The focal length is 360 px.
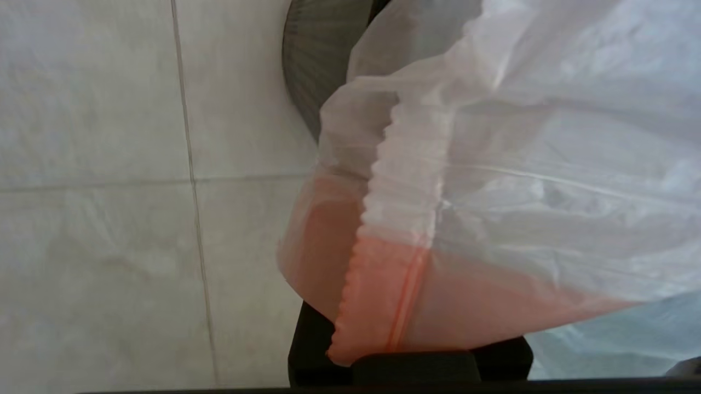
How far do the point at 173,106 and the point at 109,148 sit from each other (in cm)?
6.8

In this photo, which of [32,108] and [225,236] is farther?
[225,236]

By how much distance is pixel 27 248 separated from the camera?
0.33 m

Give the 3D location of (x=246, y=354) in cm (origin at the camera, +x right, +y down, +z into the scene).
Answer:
(-13.1, 19.5, 44.7)

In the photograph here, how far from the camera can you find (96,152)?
318 mm

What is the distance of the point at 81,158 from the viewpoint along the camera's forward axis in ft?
1.04

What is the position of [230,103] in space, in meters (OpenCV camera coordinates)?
(-0.114, -0.092, 0.338)

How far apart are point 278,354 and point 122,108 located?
339mm

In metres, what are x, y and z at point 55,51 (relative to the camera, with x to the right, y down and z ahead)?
(-0.235, -0.119, 0.283)

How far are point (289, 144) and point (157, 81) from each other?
0.426 ft

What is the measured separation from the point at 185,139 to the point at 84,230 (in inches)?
5.17

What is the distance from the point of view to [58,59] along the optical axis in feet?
0.94

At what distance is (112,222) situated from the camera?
0.34 meters

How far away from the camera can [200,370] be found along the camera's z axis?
17.09 inches

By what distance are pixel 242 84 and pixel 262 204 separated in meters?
0.12

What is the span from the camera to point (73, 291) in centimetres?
35.7

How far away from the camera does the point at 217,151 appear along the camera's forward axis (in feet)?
1.15

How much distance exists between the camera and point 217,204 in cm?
36.9

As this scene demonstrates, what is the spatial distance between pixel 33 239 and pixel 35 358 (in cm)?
13.9
